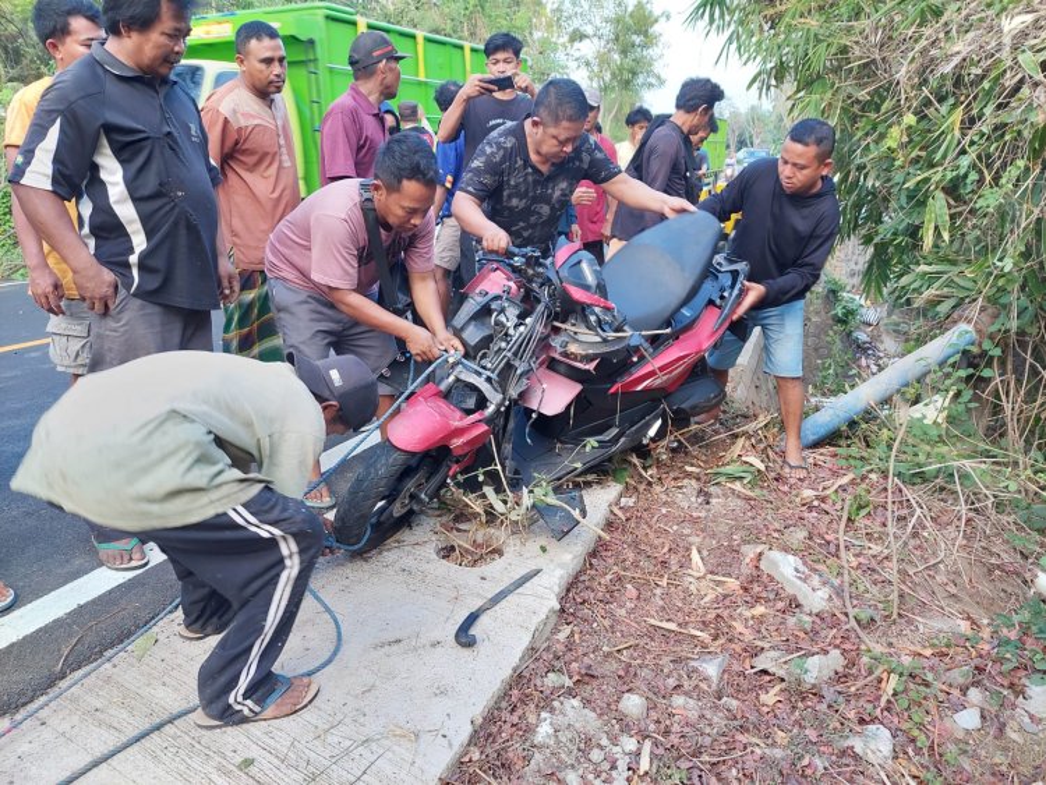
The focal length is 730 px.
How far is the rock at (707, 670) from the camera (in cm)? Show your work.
Edges: (692, 661), (717, 686)
Actual size: about 12.0 cm
Size in the image = sqrt((717 - 692)^2 + (686 - 661)^2) = 35 px
Distance = focal length * actual size / size in the image = 730 * 12.0 / 35 = 250.3 cm
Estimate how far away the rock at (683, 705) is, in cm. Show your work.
Edges: (669, 701), (701, 713)
Actual size: about 10.9 cm
Size in the image = sqrt((701 - 669)^2 + (713 - 701)^2) = 34 px
Distance = focal length * actual size / size in the image = 730 * 10.9 / 34 = 234.0 cm
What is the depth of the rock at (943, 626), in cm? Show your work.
Edges: (918, 622), (970, 626)
Actual size: about 19.2 cm
Size in the image = sqrt((970 - 918)^2 + (626 - 622)^2) = 52 px
Distance = focal length * actual size / size in the image = 730 * 19.2 / 52 = 269.5 cm
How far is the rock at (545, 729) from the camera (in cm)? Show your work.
Edges: (549, 712), (540, 745)
Actual size: about 10.4 cm
Size in the image = sqrt((549 - 540)^2 + (745 - 712)^2) = 34 px
Distance = focal length * actual size / size in the image = 730 * 10.4 / 34 = 223.3 cm
